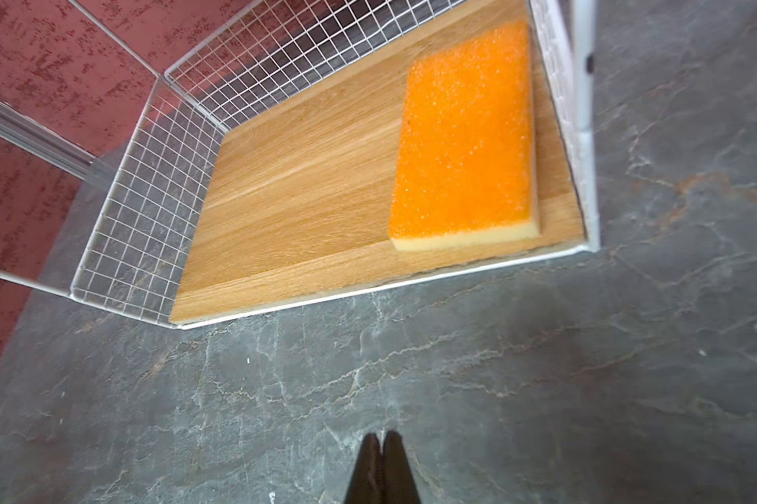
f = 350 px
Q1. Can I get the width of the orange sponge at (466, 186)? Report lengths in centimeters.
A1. 6.9 centimeters

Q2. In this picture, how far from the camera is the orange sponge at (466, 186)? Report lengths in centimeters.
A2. 16.4 centimeters

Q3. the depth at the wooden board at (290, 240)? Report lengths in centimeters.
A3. 23.9 centimeters

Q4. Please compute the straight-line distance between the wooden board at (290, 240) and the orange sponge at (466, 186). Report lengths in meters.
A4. 0.127 meters

